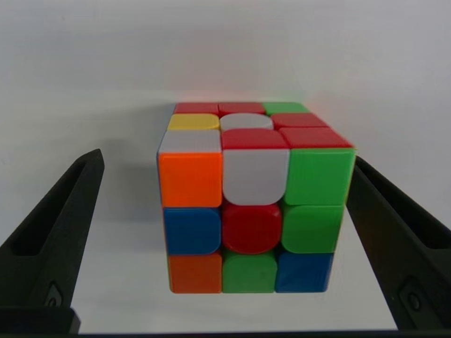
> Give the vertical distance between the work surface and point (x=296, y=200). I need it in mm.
59 mm
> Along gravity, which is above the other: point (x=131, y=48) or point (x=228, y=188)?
point (x=228, y=188)
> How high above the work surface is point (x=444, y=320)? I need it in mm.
90 mm
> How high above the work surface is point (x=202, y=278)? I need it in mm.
58 mm
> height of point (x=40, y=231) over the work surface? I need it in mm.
69 mm
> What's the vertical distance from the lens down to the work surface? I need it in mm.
137 mm
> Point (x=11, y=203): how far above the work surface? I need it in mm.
0 mm
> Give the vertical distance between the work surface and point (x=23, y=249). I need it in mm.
76 mm
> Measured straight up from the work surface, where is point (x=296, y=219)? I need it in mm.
59 mm
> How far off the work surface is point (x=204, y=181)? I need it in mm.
59 mm
